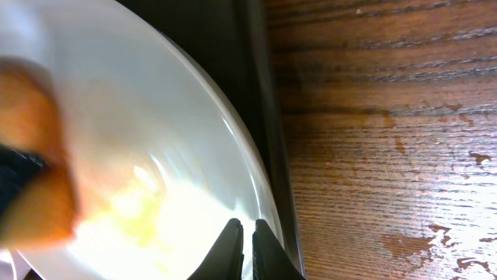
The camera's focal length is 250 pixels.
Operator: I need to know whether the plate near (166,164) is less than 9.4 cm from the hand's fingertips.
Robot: yes
